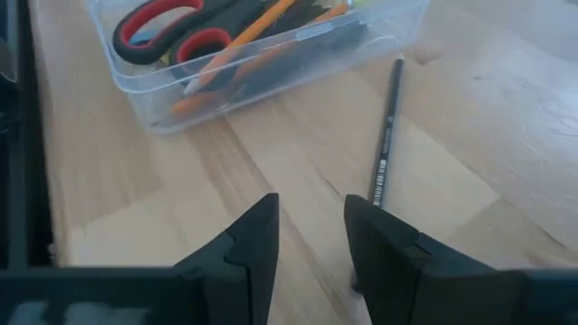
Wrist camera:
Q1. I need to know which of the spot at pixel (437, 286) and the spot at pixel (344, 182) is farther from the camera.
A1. spot at pixel (344, 182)

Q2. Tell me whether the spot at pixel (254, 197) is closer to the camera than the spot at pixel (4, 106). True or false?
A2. True.

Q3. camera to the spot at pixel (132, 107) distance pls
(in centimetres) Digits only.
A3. 18.0

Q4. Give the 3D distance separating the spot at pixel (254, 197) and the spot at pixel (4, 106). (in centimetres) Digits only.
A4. 15.7

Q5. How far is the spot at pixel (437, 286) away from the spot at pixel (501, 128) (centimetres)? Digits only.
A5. 15.5

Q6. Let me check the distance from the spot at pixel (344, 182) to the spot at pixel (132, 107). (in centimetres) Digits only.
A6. 13.7

